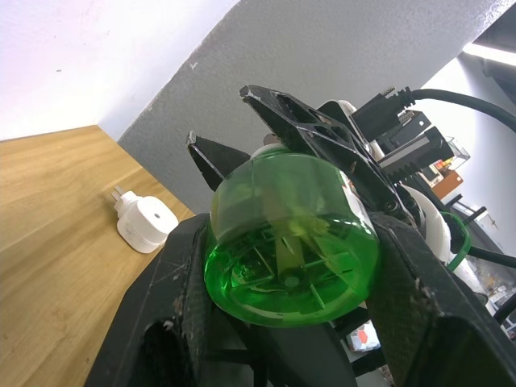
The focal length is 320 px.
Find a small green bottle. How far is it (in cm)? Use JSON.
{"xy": [293, 260], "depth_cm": 7.5}
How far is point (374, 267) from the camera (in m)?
0.07
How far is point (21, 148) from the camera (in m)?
0.34
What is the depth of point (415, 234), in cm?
7.4
